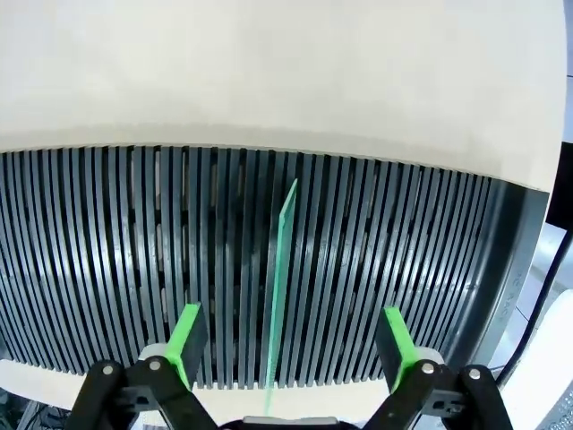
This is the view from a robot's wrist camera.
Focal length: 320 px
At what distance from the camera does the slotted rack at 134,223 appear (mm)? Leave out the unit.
178
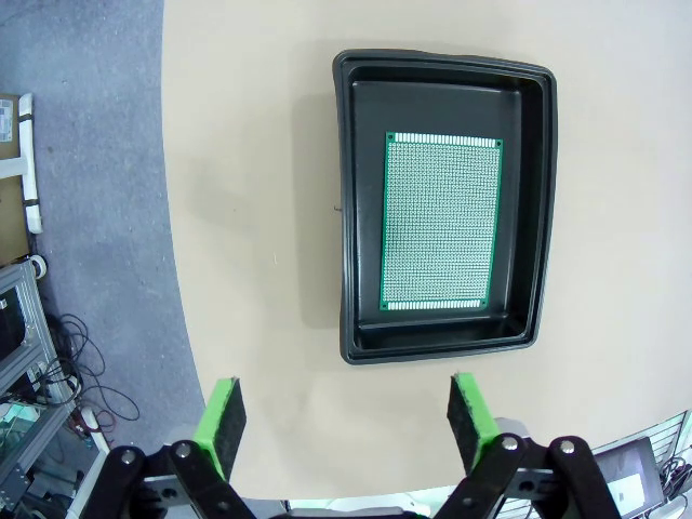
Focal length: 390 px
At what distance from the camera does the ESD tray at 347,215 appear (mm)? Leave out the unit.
215
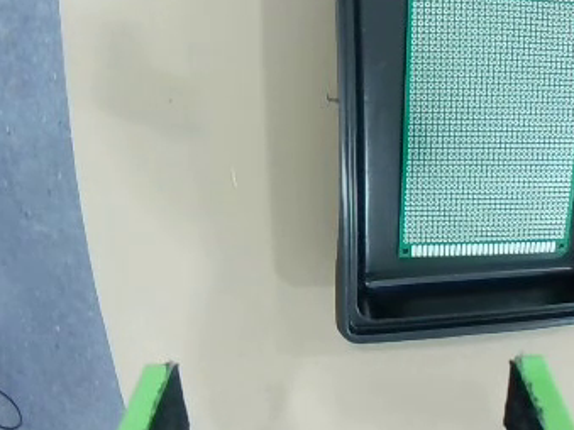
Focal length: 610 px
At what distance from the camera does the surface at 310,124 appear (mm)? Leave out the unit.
248
